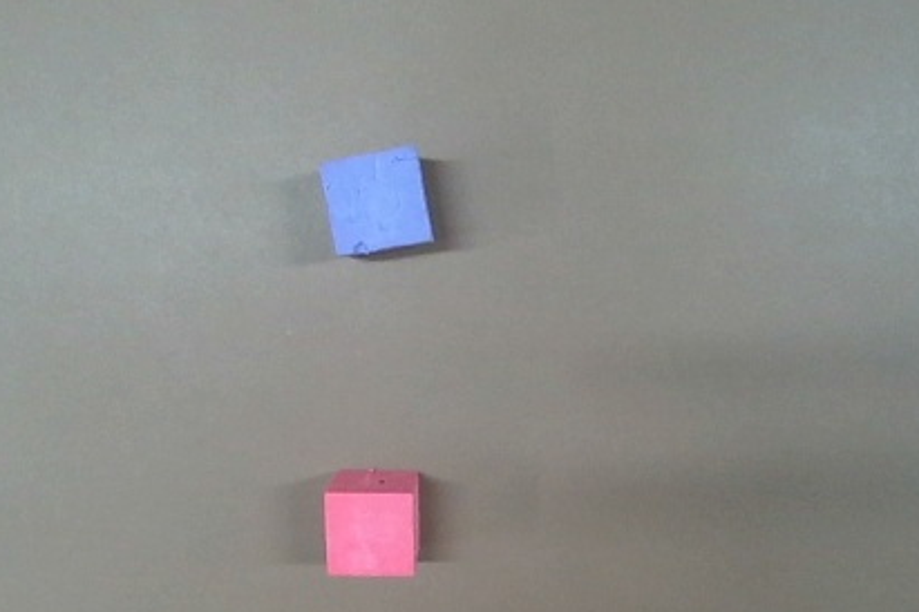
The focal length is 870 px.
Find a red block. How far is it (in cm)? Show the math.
Location: (372, 503)
Edge pixels: (372, 470), (372, 575)
Span in pixels = 575 - 470 = 105 px
Physical span ≈ 7.4 cm
Depth = focal length · physical span / span in pixels = 870 · 7.4 / 105 = 61.3 cm
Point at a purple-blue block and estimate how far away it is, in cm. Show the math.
Location: (376, 199)
Edge pixels: (368, 155), (386, 250)
Span in pixels = √((386 - 368)² + (250 - 155)²) = 97 px
Physical span ≈ 5.9 cm
Depth = focal length · physical span / span in pixels = 870 · 5.9 / 97 = 52.9 cm
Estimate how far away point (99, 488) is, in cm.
64.3
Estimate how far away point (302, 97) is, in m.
0.586
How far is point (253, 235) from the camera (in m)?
0.605
